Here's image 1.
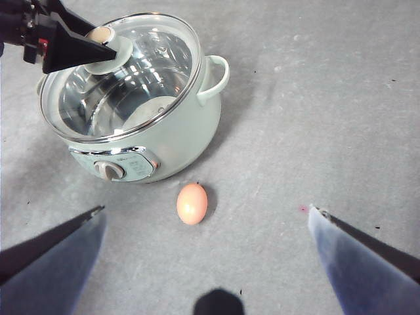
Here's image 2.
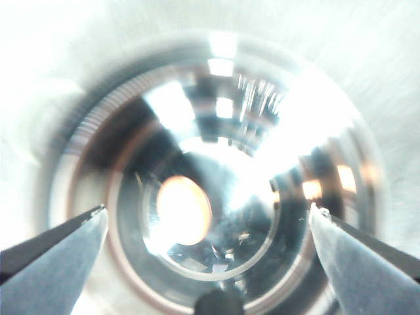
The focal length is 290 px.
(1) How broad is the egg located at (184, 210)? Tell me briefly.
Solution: Something like 55 mm.
